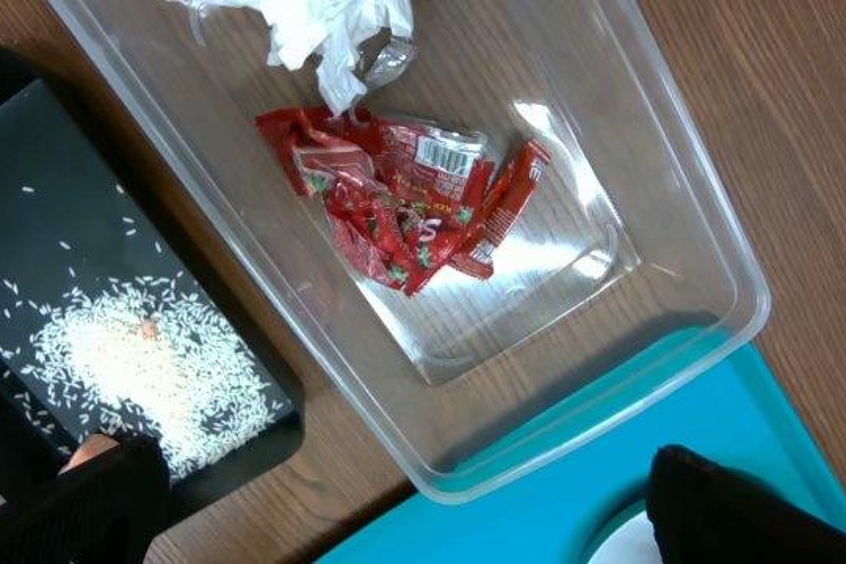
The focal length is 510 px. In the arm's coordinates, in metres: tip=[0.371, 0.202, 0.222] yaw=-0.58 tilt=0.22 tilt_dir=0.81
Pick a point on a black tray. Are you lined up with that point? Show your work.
Black tray: at (2, 141)
Going straight down, the gripper lands at: (392, 258)
Error right in the image ≈ -0.226 m
Error up in the image ≈ 0.062 m
Image right, in the arm's axes = (cos(yaw), sin(yaw)) = (cos(-0.58), sin(-0.58)) = (0.836, -0.548)
Image up, in the arm's axes = (-sin(yaw), cos(yaw)) = (0.548, 0.836)
Move = error right · image right + error up · image up = -0.226 · (0.836, -0.548) + 0.062 · (0.548, 0.836) = (-0.155, 0.176) m
Goal = tip + move = (0.371, 0.202) + (-0.155, 0.176) = (0.216, 0.378) m
Length of the move = √((-0.155)² + 0.176²) = 0.235 m
Lined up (within 0.02 m)? 0.235 ≥ 0.02, so no
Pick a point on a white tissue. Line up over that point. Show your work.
White tissue: at (318, 25)
Going straight down, the gripper lands at: (392, 258)
Error right in the image ≈ -0.035 m
Error up in the image ≈ 0.116 m
Image right, in the arm's axes = (cos(yaw), sin(yaw)) = (cos(-0.58), sin(-0.58)) = (0.836, -0.548)
Image up, in the arm's axes = (-sin(yaw), cos(yaw)) = (0.548, 0.836)
Move = error right · image right + error up · image up = -0.035 · (0.836, -0.548) + 0.116 · (0.548, 0.836) = (0.034, 0.116) m
Goal = tip + move = (0.371, 0.202) + (0.034, 0.116) = (0.405, 0.318) m
Length of the move = √(0.034² + 0.116²) = 0.121 m
Lined up before moving (within 0.02 m)? 0.121 ≥ 0.02, so no
